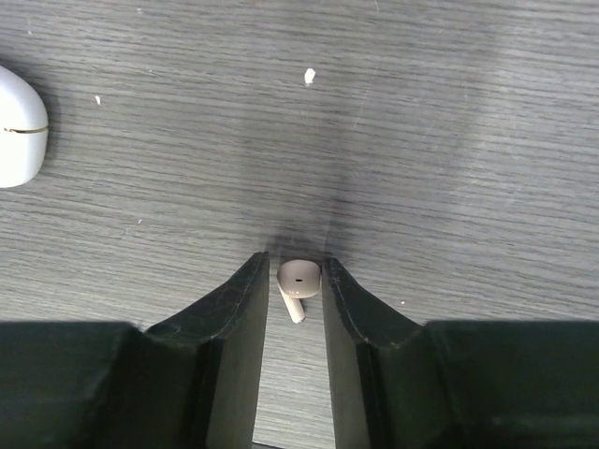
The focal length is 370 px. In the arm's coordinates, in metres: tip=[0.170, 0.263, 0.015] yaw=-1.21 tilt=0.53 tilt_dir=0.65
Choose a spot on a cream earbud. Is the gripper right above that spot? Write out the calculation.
Cream earbud: at (298, 276)
Where the gripper would land: (294, 267)
Offset right in the image ≈ 0.002 m
Offset up in the image ≈ -0.004 m
Image right, in the arm's axes = (cos(yaw), sin(yaw)) = (cos(-1.21), sin(-1.21)) = (0.353, -0.936)
Image up, in the arm's axes = (-sin(yaw), cos(yaw)) = (0.936, 0.353)
Move = offset right * image right + offset up * image up = 0.002 * (0.353, -0.936) + (-0.004) * (0.936, 0.353) = (-0.003, -0.003) m
New position = tip + move = (0.170, 0.263) + (-0.003, -0.003) = (0.167, 0.260) m
Length of the move = sqrt((-0.003)^2 + (-0.003)^2) = 0.004 m
Lined up (within 0.02 m)? 0.004 < 0.02, so yes
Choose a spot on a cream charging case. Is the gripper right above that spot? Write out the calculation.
Cream charging case: at (23, 116)
Where the gripper would land: (294, 267)
Offset right in the image ≈ -0.092 m
Offset up in the image ≈ 0.058 m
Image right, in the arm's axes = (cos(yaw), sin(yaw)) = (cos(-1.21), sin(-1.21)) = (0.353, -0.936)
Image up, in the arm's axes = (-sin(yaw), cos(yaw)) = (0.936, 0.353)
Move = offset right * image right + offset up * image up = -0.092 * (0.353, -0.936) + 0.058 * (0.936, 0.353) = (0.022, 0.107) m
New position = tip + move = (0.170, 0.263) + (0.022, 0.107) = (0.192, 0.370) m
Length of the move = sqrt(0.022^2 + 0.107^2) = 0.109 m
Lined up (within 0.02 m)? 0.109 >= 0.02, so no
